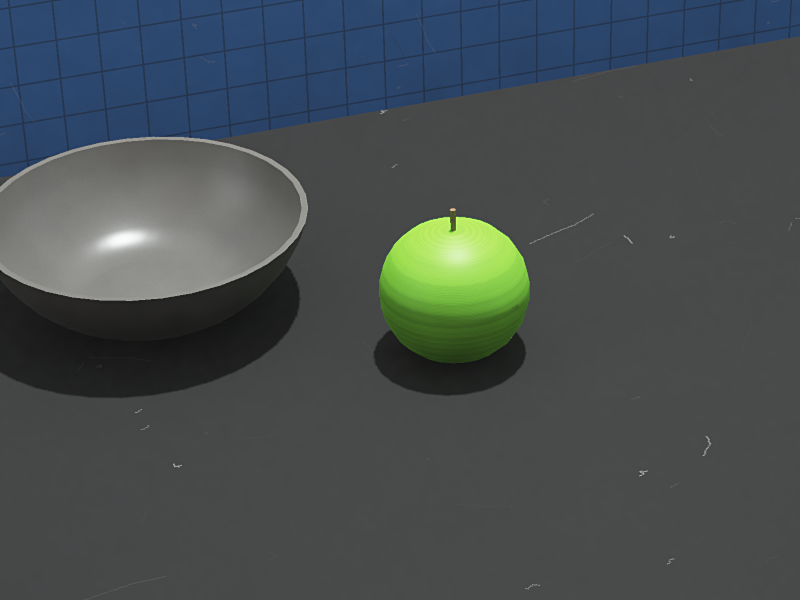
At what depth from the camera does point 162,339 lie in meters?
1.14

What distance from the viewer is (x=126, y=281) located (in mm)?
1188

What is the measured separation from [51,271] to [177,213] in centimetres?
7.1

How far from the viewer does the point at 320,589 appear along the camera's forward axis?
0.99 metres

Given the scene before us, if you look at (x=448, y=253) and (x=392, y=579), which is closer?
(x=392, y=579)

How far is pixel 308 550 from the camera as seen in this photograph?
1.01m

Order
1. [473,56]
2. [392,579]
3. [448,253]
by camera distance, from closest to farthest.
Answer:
[392,579] < [448,253] < [473,56]

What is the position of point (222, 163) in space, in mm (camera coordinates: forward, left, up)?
(1214, 85, 66)

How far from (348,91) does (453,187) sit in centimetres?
31.7

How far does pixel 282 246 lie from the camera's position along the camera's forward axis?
1128mm

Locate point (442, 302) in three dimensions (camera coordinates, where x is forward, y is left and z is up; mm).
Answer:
(1090, -18, -1)

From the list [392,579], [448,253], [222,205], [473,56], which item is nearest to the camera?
[392,579]

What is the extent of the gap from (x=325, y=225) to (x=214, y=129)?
0.33 m

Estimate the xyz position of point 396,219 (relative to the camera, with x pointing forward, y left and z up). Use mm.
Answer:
(1239, 2, 39)

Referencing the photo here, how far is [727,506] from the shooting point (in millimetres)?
1031

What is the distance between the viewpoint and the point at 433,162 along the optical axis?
1288mm

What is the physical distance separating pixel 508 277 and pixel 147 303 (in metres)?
0.16

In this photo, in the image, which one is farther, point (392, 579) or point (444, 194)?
point (444, 194)

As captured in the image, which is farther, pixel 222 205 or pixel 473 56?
pixel 473 56

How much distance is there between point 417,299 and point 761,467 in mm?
164

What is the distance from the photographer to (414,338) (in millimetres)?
1104

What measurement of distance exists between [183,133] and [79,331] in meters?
0.43

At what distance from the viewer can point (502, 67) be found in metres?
1.59
